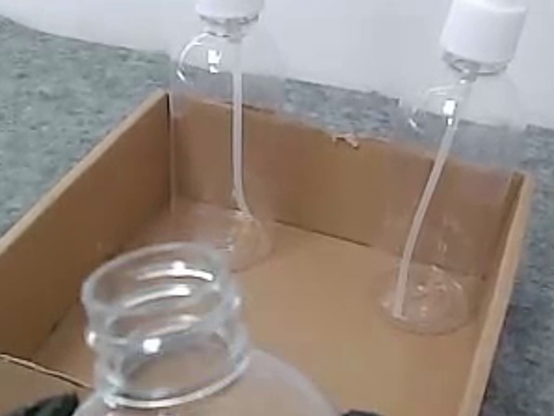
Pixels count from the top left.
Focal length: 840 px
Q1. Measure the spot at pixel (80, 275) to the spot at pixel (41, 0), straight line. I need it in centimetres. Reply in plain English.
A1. The vector from the spot at pixel (80, 275) to the spot at pixel (41, 0) has a length of 23.9 centimeters.

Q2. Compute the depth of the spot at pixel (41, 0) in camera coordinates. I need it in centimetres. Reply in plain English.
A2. The spot at pixel (41, 0) is at a depth of 48.1 centimeters.

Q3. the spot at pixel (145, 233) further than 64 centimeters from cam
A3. No.

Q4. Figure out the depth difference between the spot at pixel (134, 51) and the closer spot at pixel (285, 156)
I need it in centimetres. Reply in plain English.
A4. How much farther the spot at pixel (134, 51) is than the spot at pixel (285, 156) from the camera: 14.5 centimeters.

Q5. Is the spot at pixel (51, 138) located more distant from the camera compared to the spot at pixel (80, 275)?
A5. Yes.

